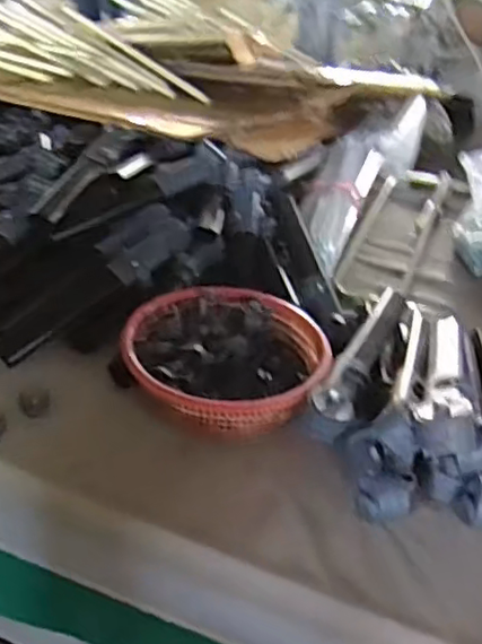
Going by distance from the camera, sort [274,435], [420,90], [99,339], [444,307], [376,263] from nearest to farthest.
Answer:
1. [274,435]
2. [99,339]
3. [444,307]
4. [376,263]
5. [420,90]

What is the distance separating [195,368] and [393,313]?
0.412m

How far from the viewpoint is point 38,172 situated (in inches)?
54.83

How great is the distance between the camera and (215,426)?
37.62 inches

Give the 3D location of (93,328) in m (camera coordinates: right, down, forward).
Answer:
(-0.244, 0.010, 1.155)

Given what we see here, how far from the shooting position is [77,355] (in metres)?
1.122

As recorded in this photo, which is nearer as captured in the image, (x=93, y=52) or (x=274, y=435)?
(x=274, y=435)

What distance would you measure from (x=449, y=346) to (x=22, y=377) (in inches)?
26.28

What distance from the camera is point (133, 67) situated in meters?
1.994

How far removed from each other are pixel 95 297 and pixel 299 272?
38.4 centimetres

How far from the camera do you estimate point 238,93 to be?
7.170 feet

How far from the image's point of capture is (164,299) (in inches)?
44.27

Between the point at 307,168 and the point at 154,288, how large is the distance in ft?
2.255

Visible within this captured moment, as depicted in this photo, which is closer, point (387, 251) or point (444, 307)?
point (444, 307)

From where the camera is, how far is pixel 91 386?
106.9 centimetres

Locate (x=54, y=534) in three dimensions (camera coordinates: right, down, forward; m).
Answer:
(-0.253, 0.289, 0.934)

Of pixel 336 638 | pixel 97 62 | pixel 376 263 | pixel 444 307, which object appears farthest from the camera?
pixel 97 62

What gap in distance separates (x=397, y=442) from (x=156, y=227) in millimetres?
606

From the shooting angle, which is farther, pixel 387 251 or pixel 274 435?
pixel 387 251

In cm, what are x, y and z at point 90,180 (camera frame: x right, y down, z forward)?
(-27.8, -26.2, 130.9)

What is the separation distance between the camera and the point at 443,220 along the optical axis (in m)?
1.720

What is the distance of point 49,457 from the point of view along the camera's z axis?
0.938 m

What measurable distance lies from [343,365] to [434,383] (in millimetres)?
135
